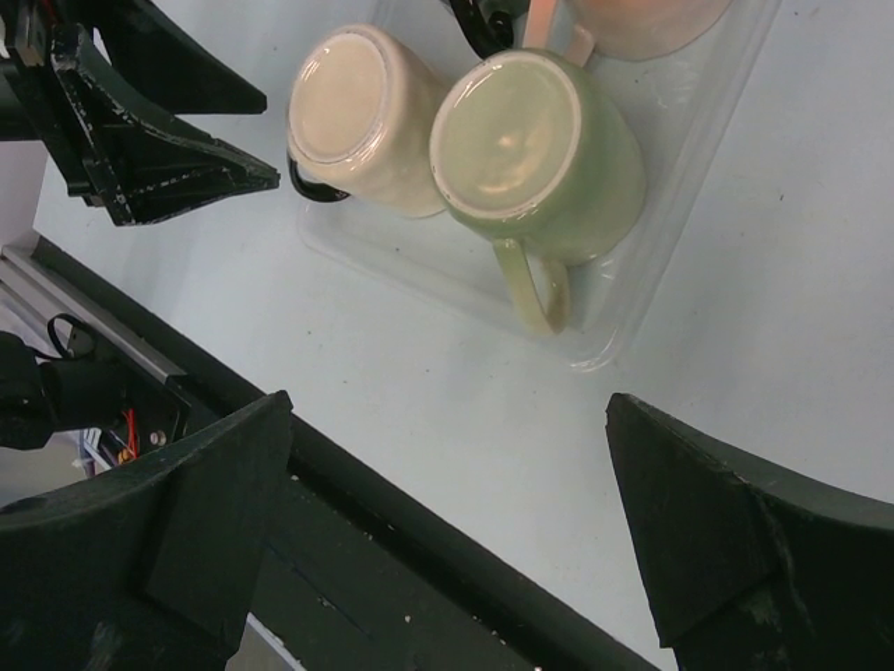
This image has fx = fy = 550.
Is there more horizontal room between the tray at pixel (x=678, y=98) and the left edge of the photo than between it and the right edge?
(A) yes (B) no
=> A
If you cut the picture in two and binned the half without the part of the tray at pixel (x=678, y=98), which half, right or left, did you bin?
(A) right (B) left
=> B
